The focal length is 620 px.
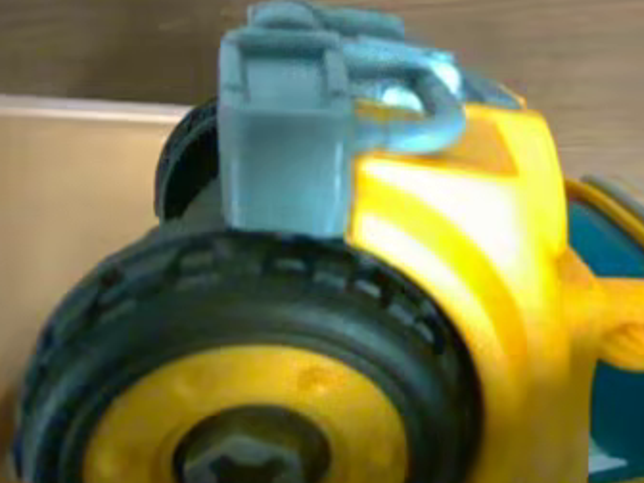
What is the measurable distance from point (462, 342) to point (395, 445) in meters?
0.012

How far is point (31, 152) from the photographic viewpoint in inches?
13.53

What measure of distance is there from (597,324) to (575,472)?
0.016 metres

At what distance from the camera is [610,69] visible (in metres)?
0.301

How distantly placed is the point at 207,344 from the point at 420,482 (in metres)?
0.026

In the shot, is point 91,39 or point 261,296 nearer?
point 261,296

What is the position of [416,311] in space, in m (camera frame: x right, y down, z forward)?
(0.010, 0.007, 0.062)

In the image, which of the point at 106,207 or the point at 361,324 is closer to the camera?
the point at 361,324

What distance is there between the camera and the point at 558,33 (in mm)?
306

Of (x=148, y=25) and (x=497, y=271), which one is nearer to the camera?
(x=497, y=271)

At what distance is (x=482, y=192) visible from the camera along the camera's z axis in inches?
2.43

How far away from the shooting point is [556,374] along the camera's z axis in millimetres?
65

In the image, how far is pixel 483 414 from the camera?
65 millimetres

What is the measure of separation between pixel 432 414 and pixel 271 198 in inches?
1.05

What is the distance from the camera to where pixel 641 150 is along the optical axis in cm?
30.1

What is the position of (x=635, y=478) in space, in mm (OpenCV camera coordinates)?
(37, 28, 71)

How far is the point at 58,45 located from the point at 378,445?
36.6cm

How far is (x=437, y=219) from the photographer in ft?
0.200

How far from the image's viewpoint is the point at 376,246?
0.060m

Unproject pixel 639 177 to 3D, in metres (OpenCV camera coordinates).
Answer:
(0.163, -0.033, 0.302)
